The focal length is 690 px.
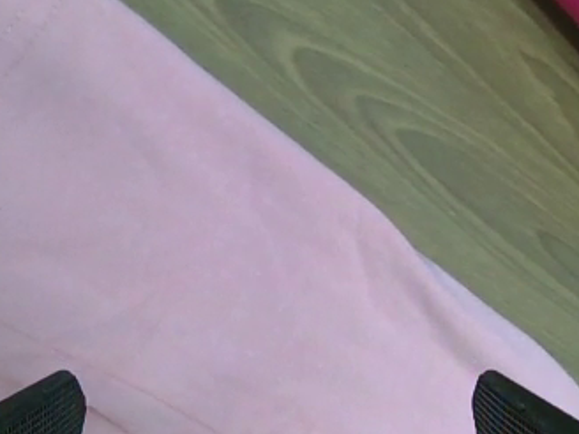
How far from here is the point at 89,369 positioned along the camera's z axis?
0.755 feet

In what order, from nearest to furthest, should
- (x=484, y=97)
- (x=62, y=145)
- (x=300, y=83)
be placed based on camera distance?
(x=62, y=145) < (x=300, y=83) < (x=484, y=97)

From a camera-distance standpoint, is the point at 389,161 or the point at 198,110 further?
the point at 389,161

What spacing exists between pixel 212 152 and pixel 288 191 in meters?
0.034

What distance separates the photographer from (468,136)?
0.322 m

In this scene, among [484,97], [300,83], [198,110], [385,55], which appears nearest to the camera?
[198,110]

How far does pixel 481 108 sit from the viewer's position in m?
0.327

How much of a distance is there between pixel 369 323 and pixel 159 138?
113mm

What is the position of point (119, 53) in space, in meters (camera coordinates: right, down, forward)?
(-0.058, -0.055, 0.247)

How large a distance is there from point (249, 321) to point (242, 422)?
0.038 meters

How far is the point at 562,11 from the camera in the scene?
36.0 centimetres

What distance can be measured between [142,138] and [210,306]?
0.064 m

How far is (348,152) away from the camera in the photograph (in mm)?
290

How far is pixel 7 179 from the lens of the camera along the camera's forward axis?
0.737 feet

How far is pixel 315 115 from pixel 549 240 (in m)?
0.144

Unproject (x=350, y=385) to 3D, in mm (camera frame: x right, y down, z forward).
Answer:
(25, 69, 279)

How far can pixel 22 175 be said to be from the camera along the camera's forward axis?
22.7 cm

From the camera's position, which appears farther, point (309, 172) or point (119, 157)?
point (309, 172)

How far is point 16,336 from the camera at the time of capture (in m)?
0.221

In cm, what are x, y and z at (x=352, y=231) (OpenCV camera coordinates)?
(2.6, 0.7, 28.5)

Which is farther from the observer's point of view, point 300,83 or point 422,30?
point 422,30

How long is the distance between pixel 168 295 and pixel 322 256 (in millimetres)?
65

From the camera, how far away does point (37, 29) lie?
23.4 centimetres
